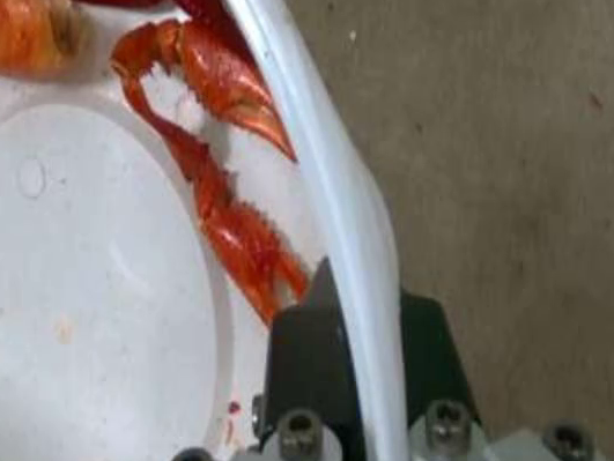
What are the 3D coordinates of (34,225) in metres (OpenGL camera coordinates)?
(-0.094, 0.001, -0.193)

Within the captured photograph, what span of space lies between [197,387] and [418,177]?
0.56m

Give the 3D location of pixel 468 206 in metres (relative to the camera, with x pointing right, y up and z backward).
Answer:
(0.197, 0.021, -0.689)

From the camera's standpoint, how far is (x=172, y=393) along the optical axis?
0.19m

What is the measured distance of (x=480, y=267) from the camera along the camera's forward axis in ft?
2.26

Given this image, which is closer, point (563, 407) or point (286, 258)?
point (286, 258)

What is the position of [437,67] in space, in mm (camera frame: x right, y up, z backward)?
(158, 147, -689)

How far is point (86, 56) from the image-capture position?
0.608 feet

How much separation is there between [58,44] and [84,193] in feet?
0.12

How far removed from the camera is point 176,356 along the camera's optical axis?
186 millimetres

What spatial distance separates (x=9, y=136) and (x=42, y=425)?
0.251 feet

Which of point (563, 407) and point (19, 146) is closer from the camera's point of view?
point (19, 146)

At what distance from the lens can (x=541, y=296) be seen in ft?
2.20

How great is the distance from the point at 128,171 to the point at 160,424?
64 millimetres

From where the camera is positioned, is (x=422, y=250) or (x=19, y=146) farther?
(x=422, y=250)

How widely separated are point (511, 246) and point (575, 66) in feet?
0.56

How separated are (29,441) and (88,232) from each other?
0.06 metres

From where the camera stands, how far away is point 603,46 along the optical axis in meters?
0.64

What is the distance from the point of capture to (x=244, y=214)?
0.578 feet

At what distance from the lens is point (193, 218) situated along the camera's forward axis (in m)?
0.18

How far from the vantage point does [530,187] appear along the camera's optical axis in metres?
0.67
